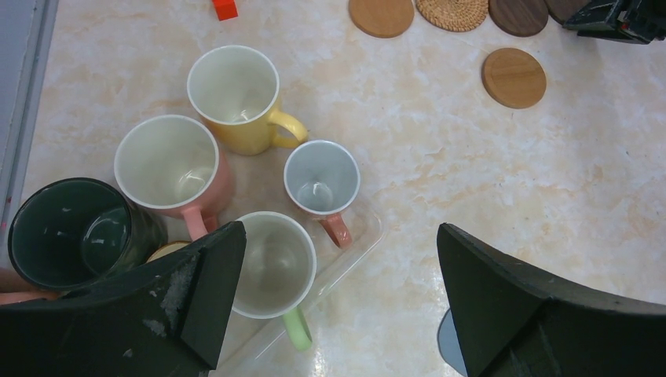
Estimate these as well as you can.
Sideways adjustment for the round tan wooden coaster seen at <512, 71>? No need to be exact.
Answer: 23 cm right
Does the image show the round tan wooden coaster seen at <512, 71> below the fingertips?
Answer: No
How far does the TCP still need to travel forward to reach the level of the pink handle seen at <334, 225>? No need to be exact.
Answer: 9 cm
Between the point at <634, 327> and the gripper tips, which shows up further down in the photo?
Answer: The point at <634, 327>
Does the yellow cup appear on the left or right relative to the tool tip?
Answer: Left
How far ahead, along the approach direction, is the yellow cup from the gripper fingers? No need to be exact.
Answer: 23 cm
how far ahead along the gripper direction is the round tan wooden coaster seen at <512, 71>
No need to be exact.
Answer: 33 cm
